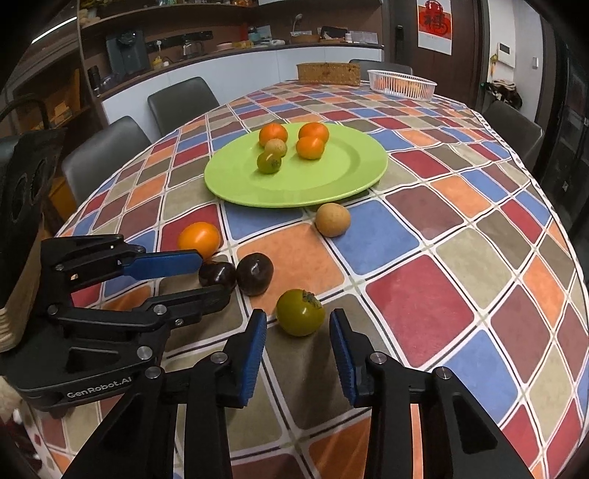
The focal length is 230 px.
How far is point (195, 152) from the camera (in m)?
0.33
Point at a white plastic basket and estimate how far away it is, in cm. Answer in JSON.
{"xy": [401, 85], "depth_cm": 53.2}
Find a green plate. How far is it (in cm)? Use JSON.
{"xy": [350, 177], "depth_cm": 21.0}
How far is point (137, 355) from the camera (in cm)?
6.4
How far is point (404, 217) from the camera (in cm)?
18.7
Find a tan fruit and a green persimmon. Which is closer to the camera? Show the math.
Tan fruit: pixel (332, 219), depth ≈ 16.5 cm
Green persimmon: pixel (300, 312), depth ≈ 11.8 cm
Depths: 11.8 < 16.5
Closer to the camera: green persimmon
